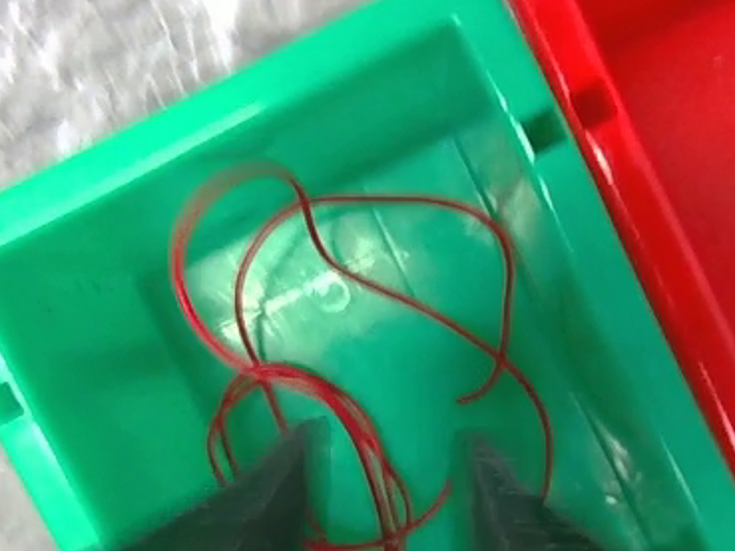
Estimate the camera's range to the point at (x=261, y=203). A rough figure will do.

Looking through the camera, the point at (x=261, y=203) is about 0.21 metres away.

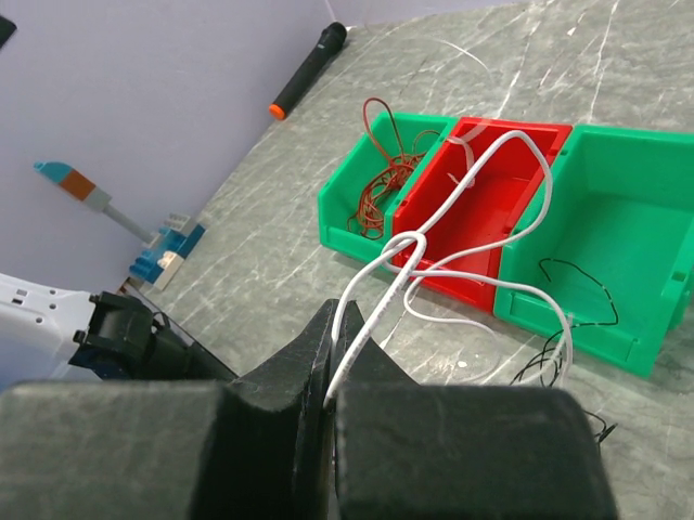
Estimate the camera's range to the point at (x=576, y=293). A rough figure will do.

Looking through the camera, the point at (x=576, y=293) is about 0.37 metres away.

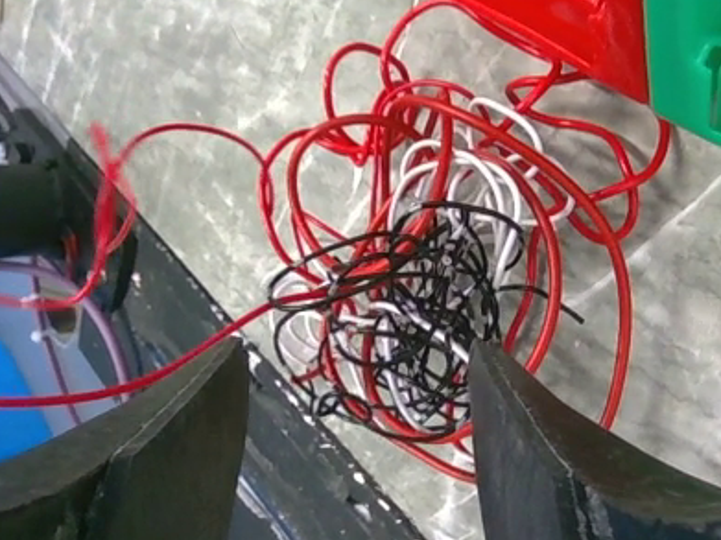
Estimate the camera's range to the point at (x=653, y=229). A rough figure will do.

Looking through the camera, the point at (x=653, y=229) is about 0.20 metres away.

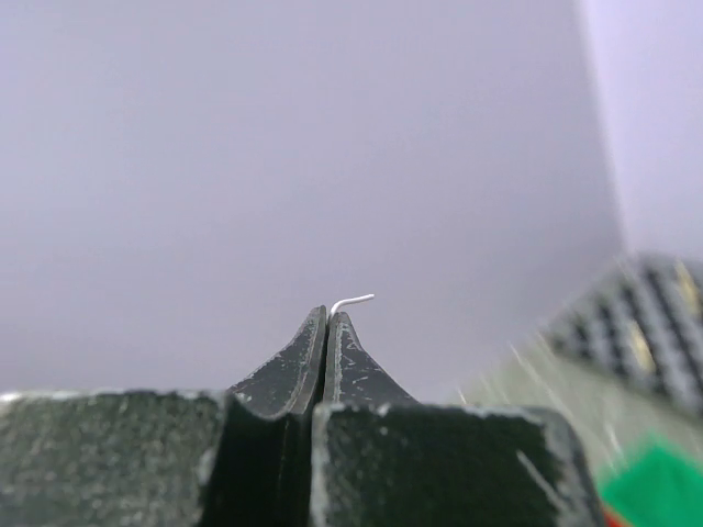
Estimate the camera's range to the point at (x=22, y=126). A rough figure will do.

Looking through the camera, the point at (x=22, y=126) is about 0.52 metres away.

